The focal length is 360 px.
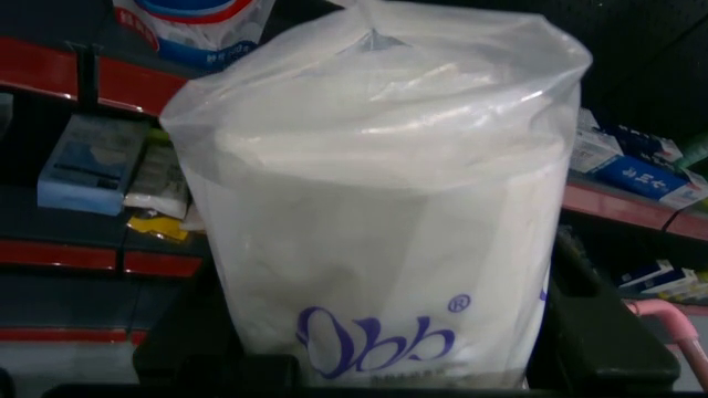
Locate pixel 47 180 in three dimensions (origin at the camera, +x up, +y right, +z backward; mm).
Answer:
(29, -482, -583)

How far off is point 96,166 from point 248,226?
2.314ft

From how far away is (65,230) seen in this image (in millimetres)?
605

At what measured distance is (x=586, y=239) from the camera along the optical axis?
1.130 meters

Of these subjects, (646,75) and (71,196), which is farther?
(646,75)

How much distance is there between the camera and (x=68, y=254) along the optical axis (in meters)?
0.606

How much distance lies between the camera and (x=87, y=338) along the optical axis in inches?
34.38

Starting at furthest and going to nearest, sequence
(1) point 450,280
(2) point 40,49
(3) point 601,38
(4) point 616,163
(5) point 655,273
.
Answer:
1. (5) point 655,273
2. (3) point 601,38
3. (4) point 616,163
4. (2) point 40,49
5. (1) point 450,280

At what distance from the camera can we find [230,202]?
6.5 centimetres

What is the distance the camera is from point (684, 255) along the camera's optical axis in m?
1.066

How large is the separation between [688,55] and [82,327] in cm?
145.0

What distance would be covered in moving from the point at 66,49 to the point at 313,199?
1.166 ft

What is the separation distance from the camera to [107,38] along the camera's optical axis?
32.0cm

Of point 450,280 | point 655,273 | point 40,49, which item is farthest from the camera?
point 655,273

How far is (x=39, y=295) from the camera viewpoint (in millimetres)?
853

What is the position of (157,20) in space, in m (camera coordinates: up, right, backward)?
(0.150, -0.162, -0.307)

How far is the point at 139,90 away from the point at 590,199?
23.50 inches

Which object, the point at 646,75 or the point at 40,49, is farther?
the point at 646,75

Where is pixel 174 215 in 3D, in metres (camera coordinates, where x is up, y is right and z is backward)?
(-0.029, -0.314, -0.655)

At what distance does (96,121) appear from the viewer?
663 mm

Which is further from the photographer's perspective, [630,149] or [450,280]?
[630,149]

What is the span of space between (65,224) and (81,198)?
51 millimetres

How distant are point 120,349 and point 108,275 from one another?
38.0 cm
